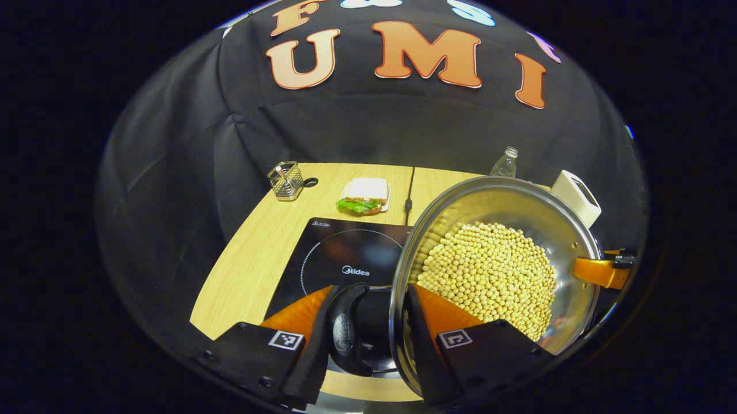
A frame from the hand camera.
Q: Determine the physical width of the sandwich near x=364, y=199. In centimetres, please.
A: 10cm
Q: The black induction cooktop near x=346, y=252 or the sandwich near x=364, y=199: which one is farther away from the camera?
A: the sandwich
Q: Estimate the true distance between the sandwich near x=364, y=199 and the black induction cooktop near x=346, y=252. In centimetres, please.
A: 16cm
